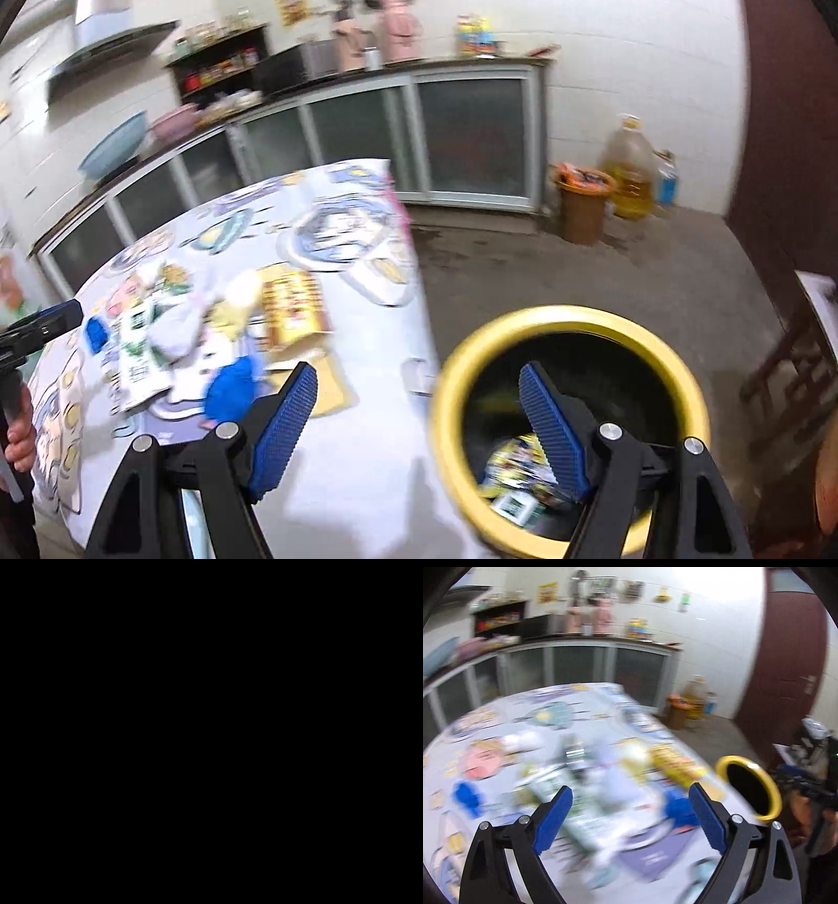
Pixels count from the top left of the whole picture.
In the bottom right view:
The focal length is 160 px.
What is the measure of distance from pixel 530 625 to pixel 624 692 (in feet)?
4.225

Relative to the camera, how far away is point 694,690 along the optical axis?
1614mm

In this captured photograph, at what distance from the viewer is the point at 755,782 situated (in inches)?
17.62

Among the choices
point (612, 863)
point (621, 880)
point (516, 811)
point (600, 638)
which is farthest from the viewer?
point (600, 638)

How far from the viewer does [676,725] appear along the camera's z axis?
1478mm

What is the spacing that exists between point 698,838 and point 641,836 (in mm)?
95

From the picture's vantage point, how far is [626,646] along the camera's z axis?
1063 millimetres

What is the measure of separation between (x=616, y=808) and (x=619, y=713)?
1.015 ft

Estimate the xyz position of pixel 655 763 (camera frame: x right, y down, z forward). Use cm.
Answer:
(5.0, 4.0, 31.9)

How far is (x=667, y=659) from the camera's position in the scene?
110.7cm

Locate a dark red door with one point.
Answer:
(786, 658)

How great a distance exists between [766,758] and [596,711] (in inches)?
68.06

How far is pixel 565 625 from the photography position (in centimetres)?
123.0

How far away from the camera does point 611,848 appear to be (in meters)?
0.176

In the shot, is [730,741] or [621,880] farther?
[730,741]

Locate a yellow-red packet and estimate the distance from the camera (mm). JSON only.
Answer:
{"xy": [672, 761], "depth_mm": 312}

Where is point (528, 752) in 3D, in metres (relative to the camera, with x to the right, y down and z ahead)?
(-0.227, 0.020, 0.302)

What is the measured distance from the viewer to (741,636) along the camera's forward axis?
1244 millimetres

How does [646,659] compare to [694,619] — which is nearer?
[646,659]

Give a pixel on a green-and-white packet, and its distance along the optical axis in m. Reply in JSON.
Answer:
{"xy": [553, 784], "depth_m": 0.217}
